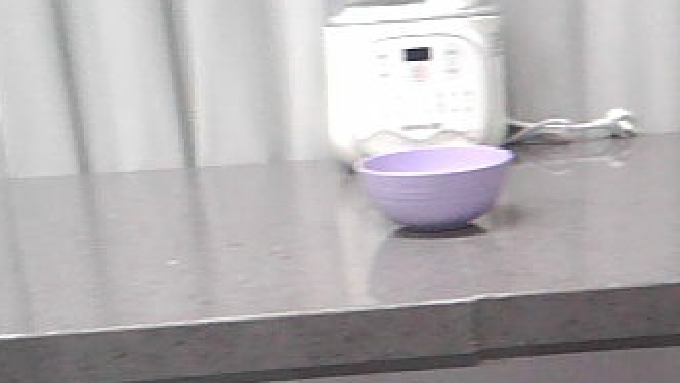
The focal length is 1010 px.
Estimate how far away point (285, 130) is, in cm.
130.5
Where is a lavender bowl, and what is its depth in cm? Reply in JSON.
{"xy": [441, 187], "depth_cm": 82.4}
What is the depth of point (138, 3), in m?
1.235
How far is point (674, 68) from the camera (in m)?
1.289
